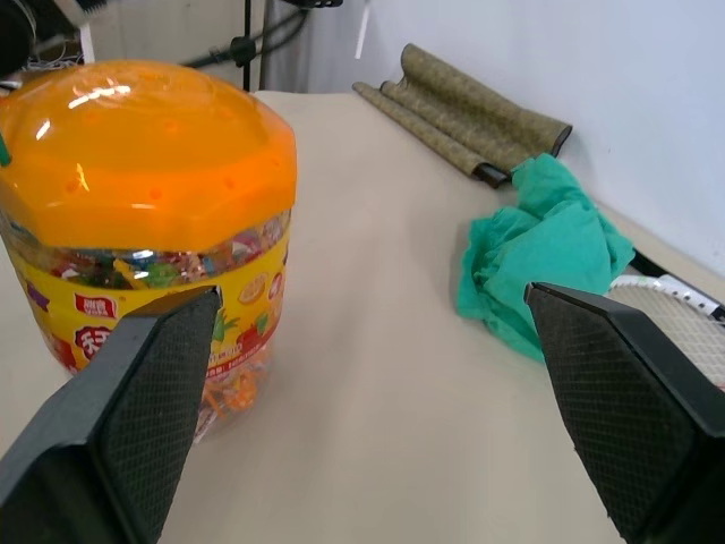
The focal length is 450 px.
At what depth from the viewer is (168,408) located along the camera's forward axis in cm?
7.2

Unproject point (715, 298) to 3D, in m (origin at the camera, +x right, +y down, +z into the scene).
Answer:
(0.445, 0.032, 0.535)

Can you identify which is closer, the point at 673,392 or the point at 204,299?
the point at 673,392

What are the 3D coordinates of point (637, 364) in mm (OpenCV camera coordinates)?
(43, 14, 66)

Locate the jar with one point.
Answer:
(142, 227)

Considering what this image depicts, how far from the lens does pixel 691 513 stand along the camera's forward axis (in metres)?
0.058

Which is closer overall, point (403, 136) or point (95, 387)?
point (95, 387)

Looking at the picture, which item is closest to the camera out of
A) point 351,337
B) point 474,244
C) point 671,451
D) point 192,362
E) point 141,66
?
point 671,451

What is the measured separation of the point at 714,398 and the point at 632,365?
0.033ft

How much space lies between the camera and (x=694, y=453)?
56 mm

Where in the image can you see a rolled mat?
(453, 108)

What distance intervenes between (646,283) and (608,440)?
1.823ft

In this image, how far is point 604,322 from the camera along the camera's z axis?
0.074m

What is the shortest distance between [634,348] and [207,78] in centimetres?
22.6

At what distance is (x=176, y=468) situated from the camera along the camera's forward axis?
0.075 metres

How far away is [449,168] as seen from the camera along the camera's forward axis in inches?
26.36

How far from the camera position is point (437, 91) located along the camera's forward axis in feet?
2.649

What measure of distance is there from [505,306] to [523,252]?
0.178 feet

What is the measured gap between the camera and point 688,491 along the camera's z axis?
58 millimetres
